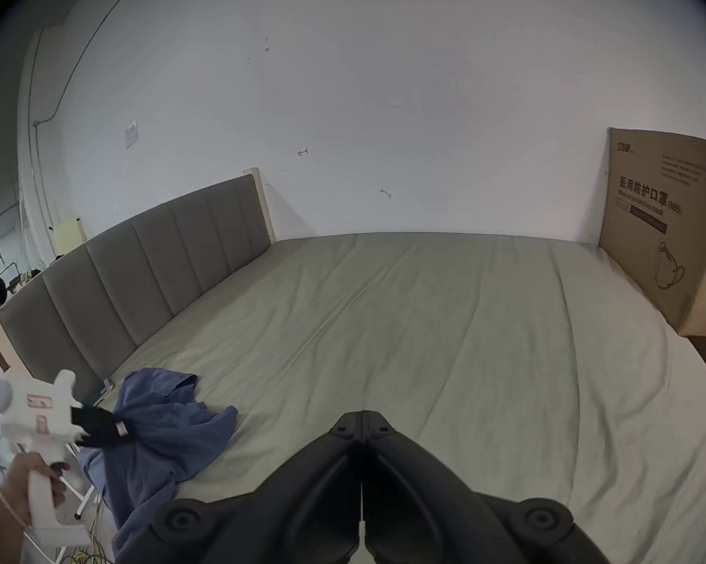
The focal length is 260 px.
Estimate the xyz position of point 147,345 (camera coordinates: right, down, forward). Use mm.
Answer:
(-610, 170, 591)

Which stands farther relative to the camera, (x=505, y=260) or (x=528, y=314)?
(x=505, y=260)

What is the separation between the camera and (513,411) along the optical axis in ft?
0.942

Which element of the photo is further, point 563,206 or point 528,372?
point 563,206

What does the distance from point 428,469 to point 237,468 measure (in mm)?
344

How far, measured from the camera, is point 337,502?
62 mm

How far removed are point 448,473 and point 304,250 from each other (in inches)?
39.68

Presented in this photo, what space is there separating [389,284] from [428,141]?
0.605 meters

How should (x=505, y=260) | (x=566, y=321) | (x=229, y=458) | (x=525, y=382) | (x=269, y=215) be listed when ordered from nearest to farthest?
1. (x=229, y=458)
2. (x=525, y=382)
3. (x=566, y=321)
4. (x=505, y=260)
5. (x=269, y=215)

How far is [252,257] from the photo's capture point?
110.6 centimetres

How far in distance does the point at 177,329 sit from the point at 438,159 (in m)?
1.056

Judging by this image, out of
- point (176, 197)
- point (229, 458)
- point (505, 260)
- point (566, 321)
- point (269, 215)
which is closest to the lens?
point (229, 458)

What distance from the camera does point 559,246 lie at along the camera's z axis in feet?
2.472

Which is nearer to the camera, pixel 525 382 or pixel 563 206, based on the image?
pixel 525 382

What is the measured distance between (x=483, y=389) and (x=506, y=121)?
91.8cm

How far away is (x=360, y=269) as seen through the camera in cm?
77.5

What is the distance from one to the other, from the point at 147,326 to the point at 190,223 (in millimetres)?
382

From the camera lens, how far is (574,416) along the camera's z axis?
24.3cm

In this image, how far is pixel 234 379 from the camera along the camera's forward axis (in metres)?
0.434

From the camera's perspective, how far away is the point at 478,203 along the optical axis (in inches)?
35.46

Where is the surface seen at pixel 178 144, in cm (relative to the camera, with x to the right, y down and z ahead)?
(-103.6, -85.1, 118.6)

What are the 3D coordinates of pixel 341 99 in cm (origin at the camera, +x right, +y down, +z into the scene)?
(-5.1, -73.2, 87.3)

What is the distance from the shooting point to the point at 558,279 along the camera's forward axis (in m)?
0.562
